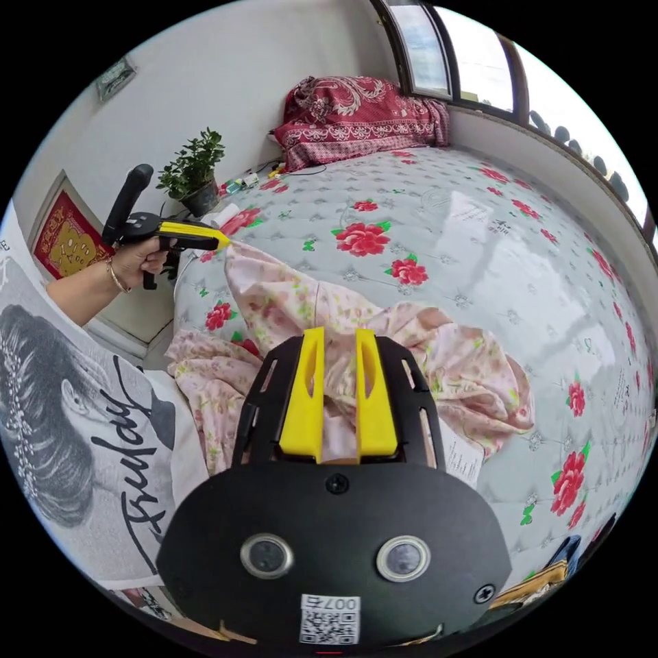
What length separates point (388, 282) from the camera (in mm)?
374

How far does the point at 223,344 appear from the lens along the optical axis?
356mm

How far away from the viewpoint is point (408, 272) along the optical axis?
37.6 cm

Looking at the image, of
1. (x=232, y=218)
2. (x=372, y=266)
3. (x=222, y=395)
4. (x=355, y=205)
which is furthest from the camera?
(x=232, y=218)

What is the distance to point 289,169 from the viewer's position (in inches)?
33.32

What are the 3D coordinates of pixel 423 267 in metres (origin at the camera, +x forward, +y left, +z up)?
(0.376, -0.202, 0.148)

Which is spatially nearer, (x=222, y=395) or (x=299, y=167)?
(x=222, y=395)

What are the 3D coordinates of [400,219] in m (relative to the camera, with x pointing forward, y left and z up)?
(0.469, -0.200, 0.330)

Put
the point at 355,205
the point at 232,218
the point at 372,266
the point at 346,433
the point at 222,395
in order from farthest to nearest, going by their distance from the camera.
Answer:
the point at 232,218 → the point at 355,205 → the point at 372,266 → the point at 222,395 → the point at 346,433

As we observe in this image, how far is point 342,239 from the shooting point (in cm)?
46.4

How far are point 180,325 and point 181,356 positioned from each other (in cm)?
12.3

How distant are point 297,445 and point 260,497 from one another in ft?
0.074

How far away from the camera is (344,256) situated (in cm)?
43.3

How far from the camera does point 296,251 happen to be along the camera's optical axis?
0.476m

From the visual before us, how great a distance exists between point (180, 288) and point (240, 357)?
437mm

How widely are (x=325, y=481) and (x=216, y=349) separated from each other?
379 mm

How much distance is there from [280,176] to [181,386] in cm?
113.0

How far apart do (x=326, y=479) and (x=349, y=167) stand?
1127 millimetres

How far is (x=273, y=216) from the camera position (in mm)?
604

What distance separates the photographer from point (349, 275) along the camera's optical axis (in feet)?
1.313

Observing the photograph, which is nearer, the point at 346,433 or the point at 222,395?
the point at 346,433

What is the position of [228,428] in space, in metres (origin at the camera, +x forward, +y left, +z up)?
(0.271, 0.168, -0.153)

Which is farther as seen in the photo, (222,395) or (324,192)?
(324,192)
